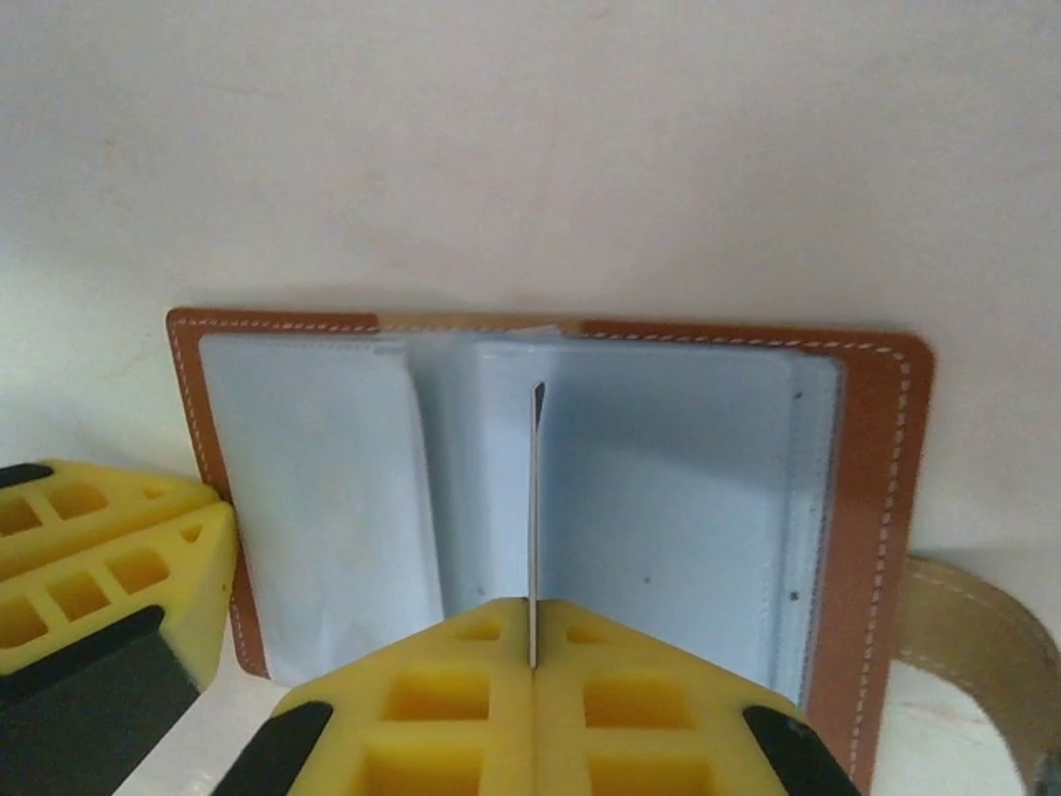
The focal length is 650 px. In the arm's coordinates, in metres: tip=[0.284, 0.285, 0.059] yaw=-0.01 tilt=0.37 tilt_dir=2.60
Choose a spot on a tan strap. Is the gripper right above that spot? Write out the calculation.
Tan strap: pixel (978, 637)
Where the gripper would land: (594, 523)
Gap right in the picture ≈ 0.069 m
Gap up in the picture ≈ -0.014 m
Picture right, in the arm's axes = (cos(yaw), sin(yaw)) = (cos(-0.01), sin(-0.01)) = (1.000, -0.010)
Picture up, in the arm's axes = (-sin(yaw), cos(yaw)) = (0.010, 1.000)
Move = gap right · picture right + gap up · picture up = 0.069 · (1.000, -0.010) + (-0.014) · (0.010, 1.000) = (0.069, -0.015) m
New position = tip + move = (0.284, 0.285) + (0.069, -0.015) = (0.353, 0.270) m
Length of the move = √(0.069² + (-0.015)²) = 0.071 m
Lined up (within 0.02 m)? 0.071 ≥ 0.02, so no
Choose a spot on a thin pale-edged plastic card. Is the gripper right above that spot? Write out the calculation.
Thin pale-edged plastic card: pixel (534, 481)
Where the gripper would land: (594, 523)
Gap right in the picture ≈ -0.011 m
Gap up in the picture ≈ 0.008 m
Picture right, in the arm's axes = (cos(yaw), sin(yaw)) = (cos(-0.01), sin(-0.01)) = (1.000, -0.010)
Picture up, in the arm's axes = (-sin(yaw), cos(yaw)) = (0.010, 1.000)
Move = gap right · picture right + gap up · picture up = -0.011 · (1.000, -0.010) + 0.008 · (0.010, 1.000) = (-0.011, 0.008) m
New position = tip + move = (0.284, 0.285) + (-0.011, 0.008) = (0.273, 0.293) m
Length of the move = √((-0.011)² + 0.008²) = 0.014 m
Lined up (within 0.02 m)? 0.014 < 0.02, so yes
